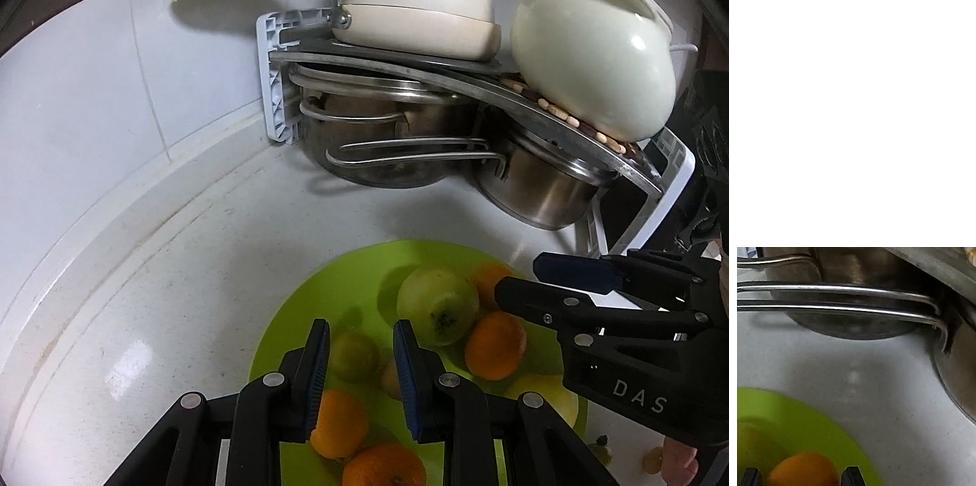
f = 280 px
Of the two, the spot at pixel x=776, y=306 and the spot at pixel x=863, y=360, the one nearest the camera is the spot at pixel x=776, y=306.
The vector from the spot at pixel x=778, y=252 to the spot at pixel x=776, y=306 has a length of 53 mm.
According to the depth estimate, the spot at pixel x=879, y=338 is 260 mm from the camera.
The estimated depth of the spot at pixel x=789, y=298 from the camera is 195 mm.
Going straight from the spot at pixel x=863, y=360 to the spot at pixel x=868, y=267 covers 82 mm.
